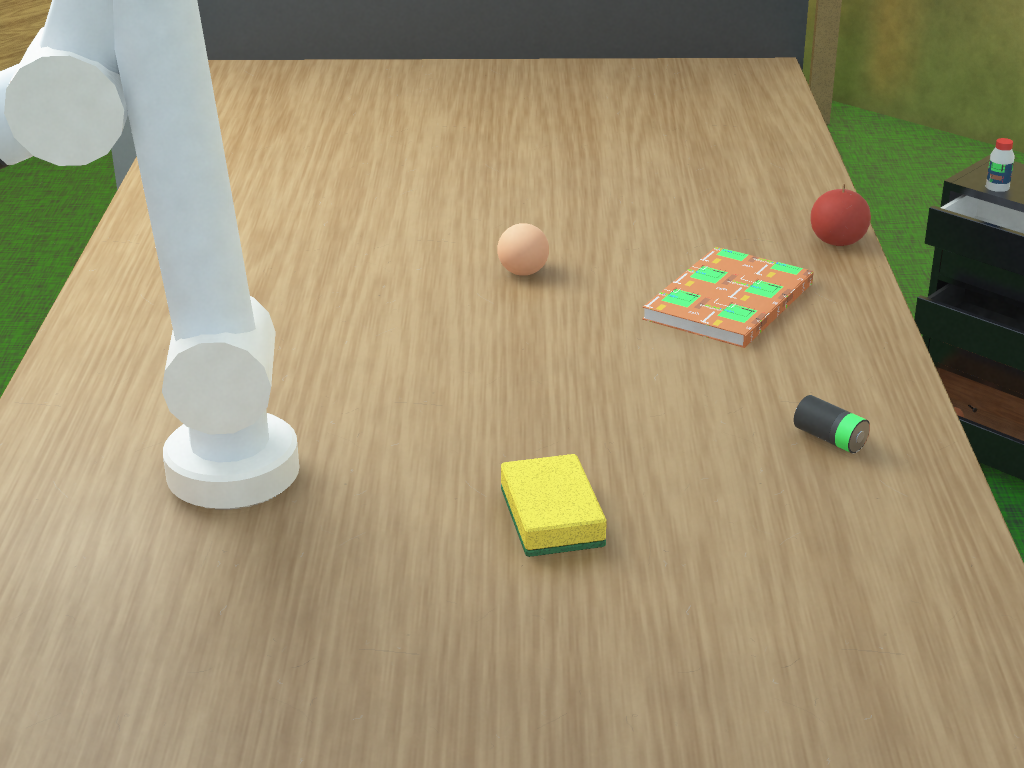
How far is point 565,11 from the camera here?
2333 millimetres

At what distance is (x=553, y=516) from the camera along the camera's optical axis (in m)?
1.294

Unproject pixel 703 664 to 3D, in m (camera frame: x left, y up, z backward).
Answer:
(-0.142, -0.208, -1.176)

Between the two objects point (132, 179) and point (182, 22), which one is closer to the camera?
point (182, 22)

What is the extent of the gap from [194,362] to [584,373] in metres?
0.422

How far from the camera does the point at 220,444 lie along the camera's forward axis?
4.413ft

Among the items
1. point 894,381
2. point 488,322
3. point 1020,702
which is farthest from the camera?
point 488,322

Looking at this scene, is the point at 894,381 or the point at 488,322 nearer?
the point at 894,381

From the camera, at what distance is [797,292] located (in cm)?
168.4

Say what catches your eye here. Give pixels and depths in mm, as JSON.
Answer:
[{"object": "book", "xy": [728, 296], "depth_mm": 1659}, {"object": "sponge", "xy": [552, 505], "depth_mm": 1308}]

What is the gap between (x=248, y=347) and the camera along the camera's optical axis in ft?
4.240

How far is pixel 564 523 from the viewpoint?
128.5 cm

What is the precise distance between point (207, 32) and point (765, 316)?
3.665 feet

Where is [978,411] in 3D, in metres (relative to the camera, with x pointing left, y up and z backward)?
(-0.942, -0.056, -3.198)

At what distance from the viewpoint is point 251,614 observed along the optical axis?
1231mm

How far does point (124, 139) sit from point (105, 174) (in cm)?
180.9

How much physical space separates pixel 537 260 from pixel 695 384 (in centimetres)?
26.9

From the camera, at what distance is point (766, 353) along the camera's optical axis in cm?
158.4
